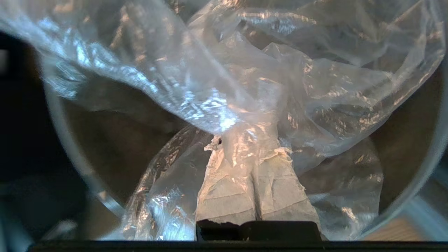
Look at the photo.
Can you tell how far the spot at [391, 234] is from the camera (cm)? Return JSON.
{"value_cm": 47.7}

